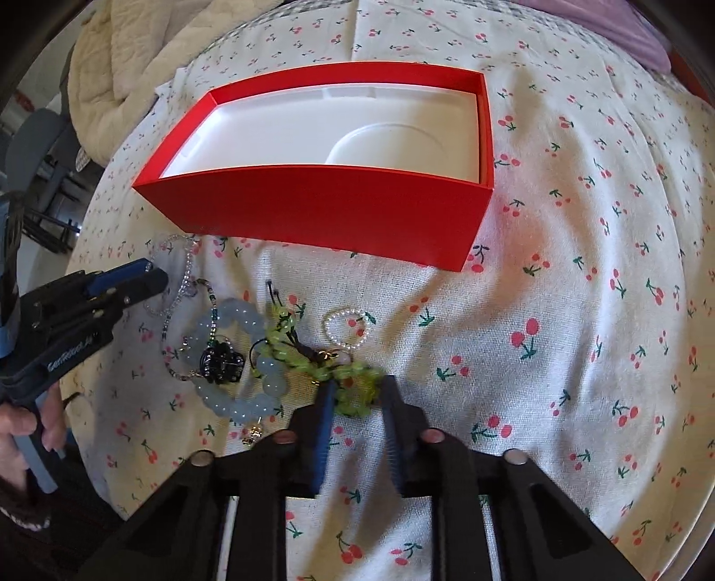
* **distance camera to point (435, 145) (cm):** 9.9
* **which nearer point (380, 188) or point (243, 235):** point (380, 188)
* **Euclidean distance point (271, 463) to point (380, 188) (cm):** 8.7
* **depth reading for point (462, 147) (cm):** 9.5
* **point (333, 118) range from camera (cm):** 11.4
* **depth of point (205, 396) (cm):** 13.5
